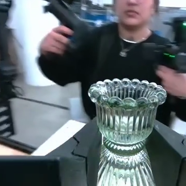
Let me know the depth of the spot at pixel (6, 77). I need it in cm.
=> 78.8 cm.
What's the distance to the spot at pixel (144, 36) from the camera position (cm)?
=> 61.9 cm.
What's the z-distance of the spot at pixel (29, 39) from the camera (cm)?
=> 340.7 cm.
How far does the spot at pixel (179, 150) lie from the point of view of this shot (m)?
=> 0.060 m.
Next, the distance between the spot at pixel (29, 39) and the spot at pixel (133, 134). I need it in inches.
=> 146.1 in.
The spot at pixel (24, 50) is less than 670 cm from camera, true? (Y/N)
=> Y.
